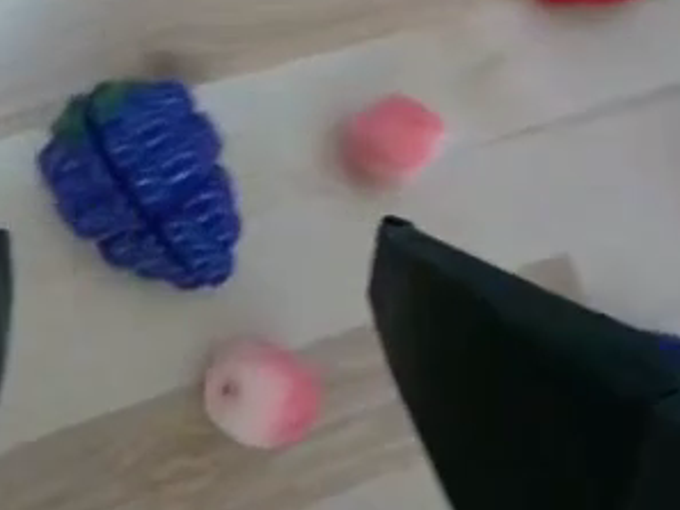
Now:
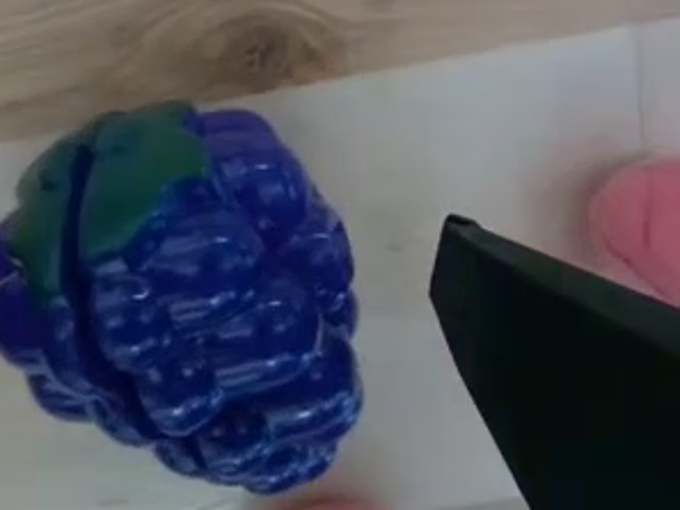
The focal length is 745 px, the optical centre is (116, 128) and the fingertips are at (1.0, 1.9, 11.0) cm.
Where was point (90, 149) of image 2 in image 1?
[90, 100]
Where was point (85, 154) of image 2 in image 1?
[88, 101]
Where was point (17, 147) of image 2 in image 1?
[34, 133]
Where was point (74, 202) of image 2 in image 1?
[89, 118]
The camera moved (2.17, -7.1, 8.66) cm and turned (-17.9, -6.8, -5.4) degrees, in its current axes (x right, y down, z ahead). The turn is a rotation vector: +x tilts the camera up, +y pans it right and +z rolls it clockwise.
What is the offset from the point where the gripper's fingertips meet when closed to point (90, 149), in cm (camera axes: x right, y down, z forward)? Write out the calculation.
Match in image 1: (90, 100)
Lens distortion: small
Corrected for the turn = (90, 100) rotated by (17.9, 6.8, 5.4) degrees = (195, -143)
Disparity in y = -143 − 149 = -292 px
Pixels from centre = -143 − 128 = -271 px
Depth = (focal length × move down − pixels from centre × move ahead) / disparity = (745 × (-7.1) − (-271) × 8.66) / (-292) = (-5289.5 − (-2346.86)) / (-292) = -2942.64 / (-292) = 10.1 cm
Right of the camera = (x − centre x) × depth / focal length = (90 − 116) × 10.1 / 745 = -0.4 cm
Down from the camera = (y − centre y) × depth / focal length = (149 − 128) × 10.1 / 745 = 0.3 cm
Offset = (right, down, depth) − fingertips = (-0.4, 0.3, 10.1) − (1.0, 1.9, 11.0) = (-1.4, -1.6, -0.9) cm
Between the fingers? no
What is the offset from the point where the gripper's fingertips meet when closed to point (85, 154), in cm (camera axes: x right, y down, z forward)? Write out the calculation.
Match in image 1: (88, 101)
Lens distortion: small
Corrected for the turn = (88, 101) rotated by (17.9, 6.8, 5.4) degrees = (193, -142)
Disparity in y = -142 − 154 = -296 px
Pixels from centre = -142 − 128 = -270 px
Depth = (focal length × move down − pixels from centre × move ahead) / disparity = (745 × (-7.1) − (-270) × 8.66) / (-296) = (-5289.5 − (-2338.2)) / (-296) = -2951.3 / (-296) = 10.0 cm
Right of the camera = (x − centre x) × depth / focal length = (85 − 116) × 10.0 / 745 = -0.4 cm
Down from the camera = (y − centre y) × depth / focal length = (154 − 128) × 10.0 / 745 = 0.3 cm
Offset = (right, down, depth) − fingertips = (-0.4, 0.3, 10.0) − (1.0, 1.9, 11.0) = (-1.4, -1.6, -1.0) cm
Between the fingers? no
